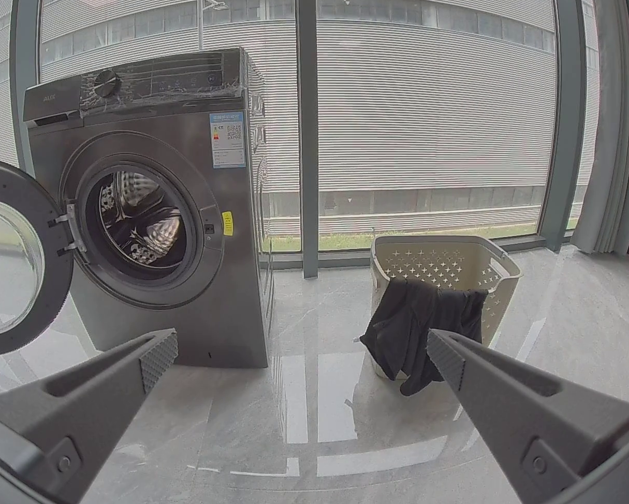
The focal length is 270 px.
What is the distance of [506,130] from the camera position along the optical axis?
3.772 ft

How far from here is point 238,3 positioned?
774mm

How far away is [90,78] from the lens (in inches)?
14.84

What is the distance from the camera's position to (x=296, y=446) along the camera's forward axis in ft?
1.94

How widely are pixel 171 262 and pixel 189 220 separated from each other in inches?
8.51

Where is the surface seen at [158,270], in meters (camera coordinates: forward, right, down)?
(0.671, -0.422, 0.063)

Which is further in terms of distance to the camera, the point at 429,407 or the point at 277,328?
the point at 277,328

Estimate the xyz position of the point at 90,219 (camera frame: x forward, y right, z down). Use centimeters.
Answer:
(55.1, -56.7, -6.0)

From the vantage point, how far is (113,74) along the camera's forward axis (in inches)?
14.70

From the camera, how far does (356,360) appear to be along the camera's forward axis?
83.3cm

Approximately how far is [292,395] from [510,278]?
0.63 m

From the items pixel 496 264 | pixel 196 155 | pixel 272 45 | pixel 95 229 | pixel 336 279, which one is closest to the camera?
pixel 196 155

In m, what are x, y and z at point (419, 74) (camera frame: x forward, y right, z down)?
(0.995, 0.487, -0.766)

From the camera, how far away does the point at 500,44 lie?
3.061 ft

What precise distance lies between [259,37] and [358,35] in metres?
0.42

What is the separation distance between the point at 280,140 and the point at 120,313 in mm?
871

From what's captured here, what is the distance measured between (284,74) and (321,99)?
7.44 inches

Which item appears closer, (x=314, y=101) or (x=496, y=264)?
(x=496, y=264)

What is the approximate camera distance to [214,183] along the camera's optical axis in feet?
1.68

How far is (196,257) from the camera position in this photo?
597 millimetres

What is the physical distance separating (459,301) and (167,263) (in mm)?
747

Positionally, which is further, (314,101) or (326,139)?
(326,139)

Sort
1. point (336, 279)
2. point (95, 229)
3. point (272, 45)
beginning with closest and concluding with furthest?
point (95, 229) → point (272, 45) → point (336, 279)
